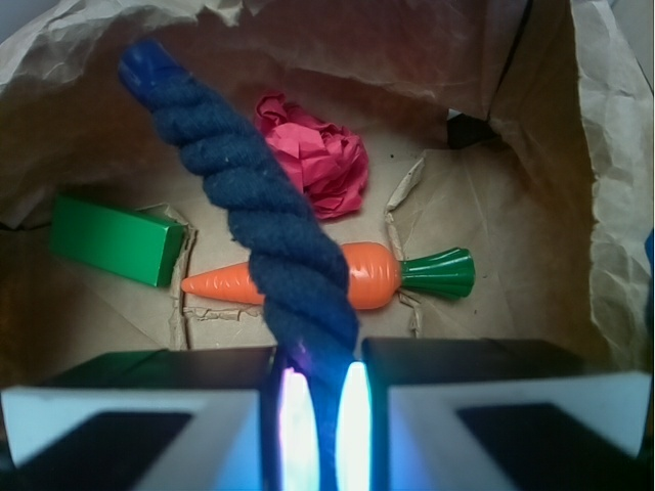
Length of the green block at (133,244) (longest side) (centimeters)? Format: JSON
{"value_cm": 6.2}

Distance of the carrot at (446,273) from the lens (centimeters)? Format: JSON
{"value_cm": 14.2}

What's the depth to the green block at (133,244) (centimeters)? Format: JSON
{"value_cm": 15.3}

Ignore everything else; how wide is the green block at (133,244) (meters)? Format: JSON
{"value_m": 0.029}

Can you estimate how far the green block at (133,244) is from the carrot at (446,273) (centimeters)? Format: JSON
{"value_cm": 14.0}

